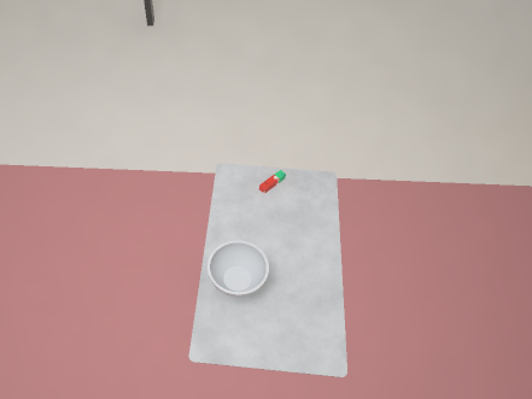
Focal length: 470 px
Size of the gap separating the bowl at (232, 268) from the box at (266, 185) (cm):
15.8
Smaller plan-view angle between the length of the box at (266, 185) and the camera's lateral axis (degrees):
45
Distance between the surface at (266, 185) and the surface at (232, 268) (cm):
20.2
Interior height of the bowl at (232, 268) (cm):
4.3
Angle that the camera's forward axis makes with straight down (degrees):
38
